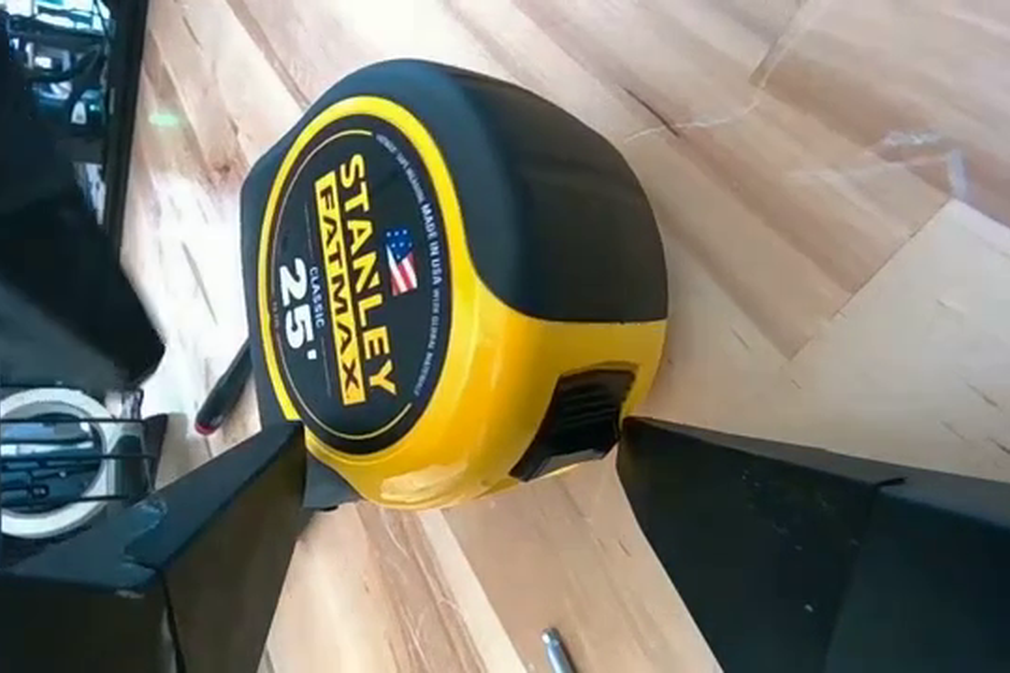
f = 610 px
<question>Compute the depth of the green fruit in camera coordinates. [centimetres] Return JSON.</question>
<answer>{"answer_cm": null}</answer>
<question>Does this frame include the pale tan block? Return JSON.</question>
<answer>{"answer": false}</answer>
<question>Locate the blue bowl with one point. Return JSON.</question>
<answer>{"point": null}</answer>
